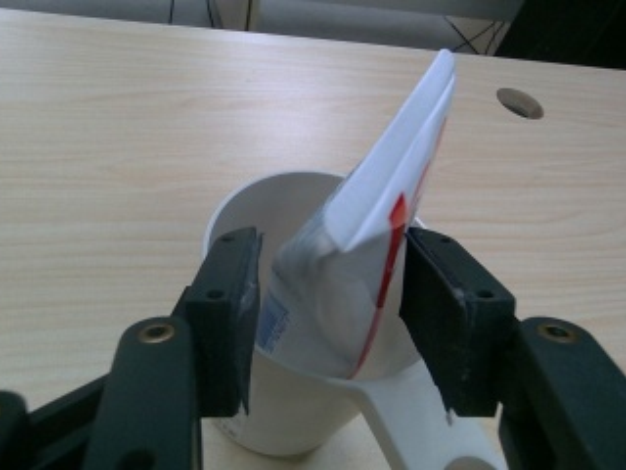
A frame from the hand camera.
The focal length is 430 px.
camera to the cup @ [268, 210] distance pls
a: 9.7 inches b: 3.6 inches c: 5.9 inches d: 15.8 inches
Answer: c: 5.9 inches
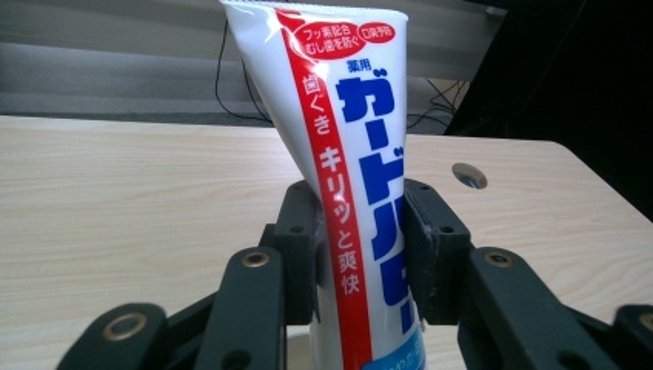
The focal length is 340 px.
camera to point [629, 170] distance pls
a: 19.7 inches b: 170.4 inches c: 40.5 inches d: 83.1 inches
Answer: c: 40.5 inches
